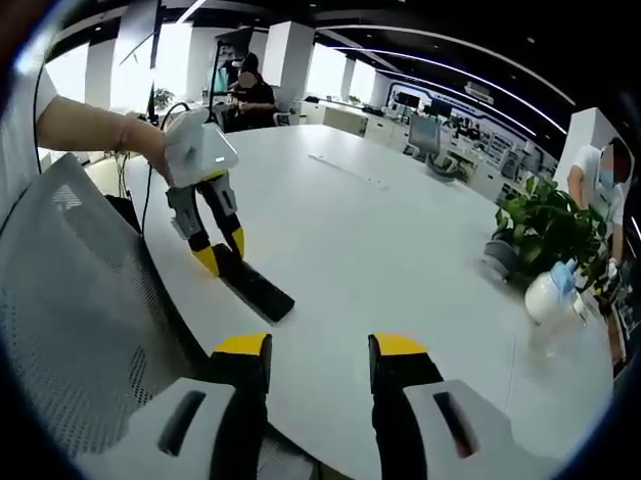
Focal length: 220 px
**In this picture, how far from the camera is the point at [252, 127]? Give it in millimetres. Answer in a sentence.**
In camera coordinates, the point at [252, 127] has a depth of 1976 mm.

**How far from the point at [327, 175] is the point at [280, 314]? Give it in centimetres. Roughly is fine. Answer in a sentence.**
The distance separating the point at [280, 314] and the point at [327, 175] is roughly 46 cm.

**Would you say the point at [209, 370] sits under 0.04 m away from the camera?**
No

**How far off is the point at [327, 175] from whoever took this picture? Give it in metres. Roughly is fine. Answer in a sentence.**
Measured from the camera, the point at [327, 175] is 0.61 m away.

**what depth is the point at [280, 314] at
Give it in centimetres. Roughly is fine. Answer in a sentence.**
The camera is separated from the point at [280, 314] by 25 cm.

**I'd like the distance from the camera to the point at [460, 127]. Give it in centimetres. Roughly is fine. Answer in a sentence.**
The point at [460, 127] lies at roughly 403 cm from the camera.

